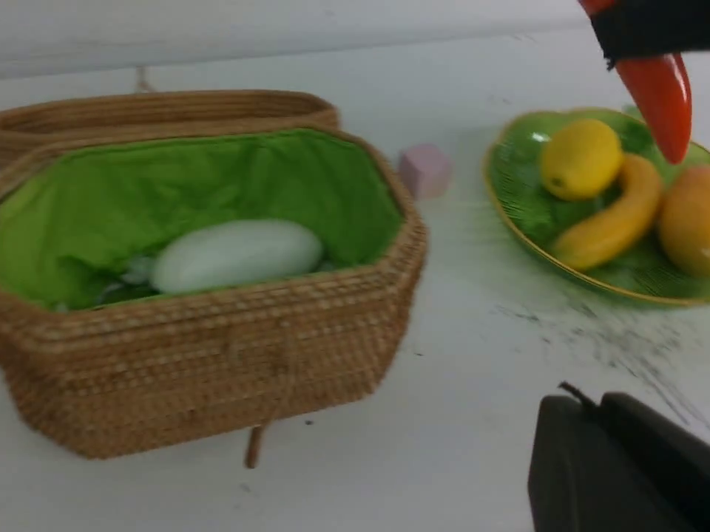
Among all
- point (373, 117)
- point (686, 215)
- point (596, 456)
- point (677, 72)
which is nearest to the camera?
point (596, 456)

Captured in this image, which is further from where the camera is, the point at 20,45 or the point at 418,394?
the point at 20,45

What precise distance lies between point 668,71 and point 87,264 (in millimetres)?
373

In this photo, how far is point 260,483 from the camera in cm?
41.5

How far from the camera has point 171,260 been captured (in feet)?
1.474

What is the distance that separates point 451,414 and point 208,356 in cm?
19.0

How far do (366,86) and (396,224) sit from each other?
0.384 m

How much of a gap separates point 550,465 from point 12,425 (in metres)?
0.398

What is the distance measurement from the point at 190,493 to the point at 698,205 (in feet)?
1.463

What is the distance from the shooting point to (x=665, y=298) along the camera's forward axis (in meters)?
0.533

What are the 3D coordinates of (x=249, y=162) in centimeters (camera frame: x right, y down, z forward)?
(-7.7, -7.6, 48.6)

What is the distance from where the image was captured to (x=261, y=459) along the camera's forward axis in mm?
426

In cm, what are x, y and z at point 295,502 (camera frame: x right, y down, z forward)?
(-3.7, 14.7, 41.1)

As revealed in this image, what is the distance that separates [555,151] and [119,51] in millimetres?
465

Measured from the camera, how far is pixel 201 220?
0.504 metres

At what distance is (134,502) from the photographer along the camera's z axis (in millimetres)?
393

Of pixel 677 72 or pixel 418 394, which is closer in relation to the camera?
pixel 677 72

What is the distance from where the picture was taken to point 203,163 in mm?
476

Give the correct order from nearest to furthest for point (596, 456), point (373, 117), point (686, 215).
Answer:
point (596, 456)
point (686, 215)
point (373, 117)

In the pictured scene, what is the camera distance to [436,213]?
62.5cm

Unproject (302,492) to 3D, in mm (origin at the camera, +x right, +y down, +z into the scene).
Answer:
(-33, 142, 416)

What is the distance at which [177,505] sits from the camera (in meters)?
0.397
